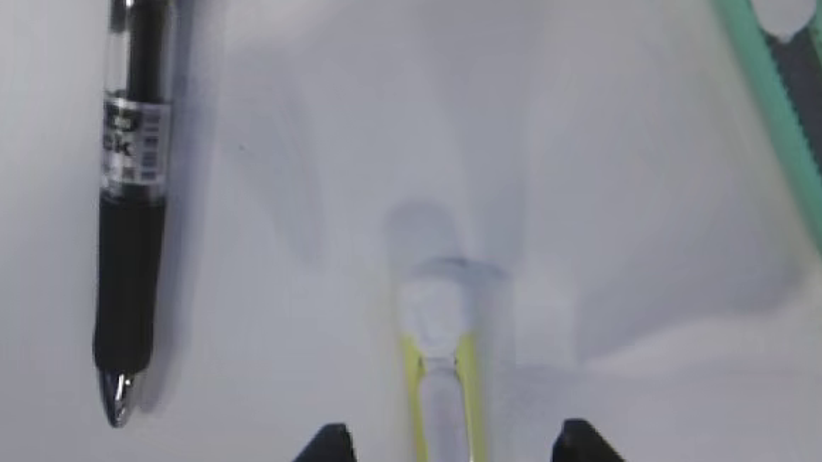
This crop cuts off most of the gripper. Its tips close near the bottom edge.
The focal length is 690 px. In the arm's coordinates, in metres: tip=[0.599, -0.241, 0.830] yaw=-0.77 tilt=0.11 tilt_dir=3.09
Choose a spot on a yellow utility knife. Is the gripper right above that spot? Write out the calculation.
Yellow utility knife: at (435, 302)
Going straight down, the gripper lands at: (456, 373)
Offset right in the image ~ -0.003 m
Offset up in the image ~ 0.015 m
Image right, in the arm's axes = (cos(yaw), sin(yaw)) = (cos(-0.77), sin(-0.77)) = (0.718, -0.696)
Image up, in the arm's axes = (-sin(yaw), cos(yaw)) = (0.696, 0.718)
Move = offset right * image right + offset up * image up = -0.003 * (0.718, -0.696) + 0.015 * (0.696, 0.718) = (0.008, 0.013) m
New position = tip + move = (0.599, -0.241) + (0.008, 0.013) = (0.607, -0.228) m
Distance to move = sqrt(0.008**2 + 0.013**2) = 0.015 m
Lined up (within 0.02 m)? 0.015 < 0.02, so yes
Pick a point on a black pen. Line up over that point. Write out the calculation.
Black pen: at (143, 7)
Going straight down, the gripper lands at: (456, 373)
Offset right in the image ~ -0.054 m
Offset up in the image ~ 0.066 m
Image right, in the arm's axes = (cos(yaw), sin(yaw)) = (cos(-0.77), sin(-0.77)) = (0.718, -0.696)
Image up, in the arm's axes = (-sin(yaw), cos(yaw)) = (0.696, 0.718)
Move = offset right * image right + offset up * image up = -0.054 * (0.718, -0.696) + 0.066 * (0.696, 0.718) = (0.007, 0.085) m
New position = tip + move = (0.599, -0.241) + (0.007, 0.085) = (0.606, -0.156) m
Distance to move = sqrt(0.007**2 + 0.085**2) = 0.085 m
Lined up before the move (within 0.02 m)? 0.085 >= 0.02, so no
